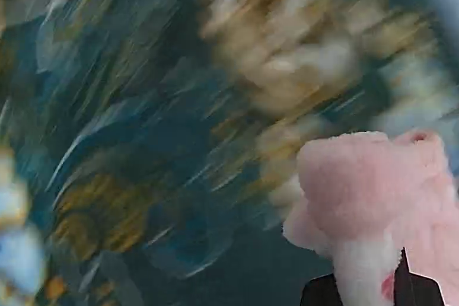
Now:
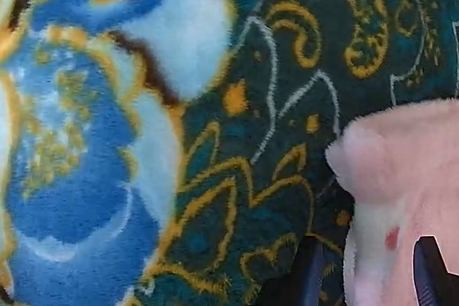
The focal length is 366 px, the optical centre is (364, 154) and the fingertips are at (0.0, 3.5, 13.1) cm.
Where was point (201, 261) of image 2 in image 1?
out of view
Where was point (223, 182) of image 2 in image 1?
out of view
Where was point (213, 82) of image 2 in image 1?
[42, 281]
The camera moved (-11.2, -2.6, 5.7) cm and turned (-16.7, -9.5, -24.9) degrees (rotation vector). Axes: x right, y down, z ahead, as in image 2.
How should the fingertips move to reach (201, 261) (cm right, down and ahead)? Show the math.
Same point in image 1: out of view, so can't triangulate
Depth ≈ 11.6 cm
Right of the camera ≈ -5.7 cm
Down from the camera ≈ 3.8 cm
Offset = (right, down, depth) - fingertips = (-5.7, 3.8, 11.6) - (0.0, 3.5, 13.1) = (-5.7, 0.3, -1.5) cm
If I closed now, would that point be between the fingertips? no
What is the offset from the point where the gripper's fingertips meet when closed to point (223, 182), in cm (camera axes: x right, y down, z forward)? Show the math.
Same point in image 1: out of view, so can't triangulate
Depth ≈ 12.0 cm
Right of the camera ≈ -4.9 cm
Down from the camera ≈ 1.0 cm
Offset = (right, down, depth) - fingertips = (-4.9, 1.0, 12.0) - (0.0, 3.5, 13.1) = (-4.9, -2.5, -1.1) cm
If I closed now, would that point be between the fingertips? no
